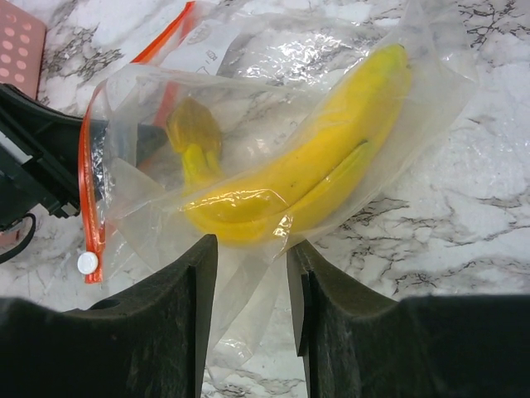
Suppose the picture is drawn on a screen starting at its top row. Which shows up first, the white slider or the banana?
the banana
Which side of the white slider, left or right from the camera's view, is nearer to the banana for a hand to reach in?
right
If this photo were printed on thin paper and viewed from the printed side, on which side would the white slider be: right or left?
left
